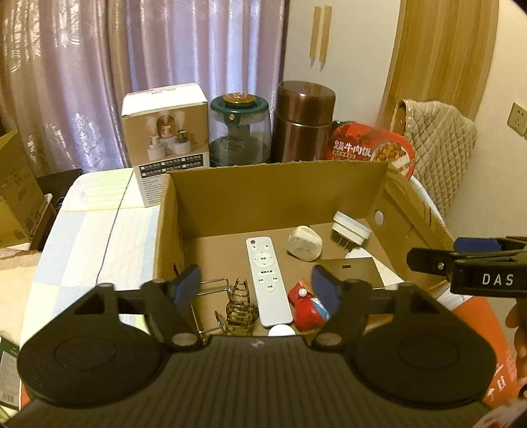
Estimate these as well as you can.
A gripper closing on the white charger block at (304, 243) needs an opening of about 5.2 centimetres.
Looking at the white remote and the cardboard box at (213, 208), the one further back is the cardboard box.
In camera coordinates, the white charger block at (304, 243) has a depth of 33.5 centimetres.
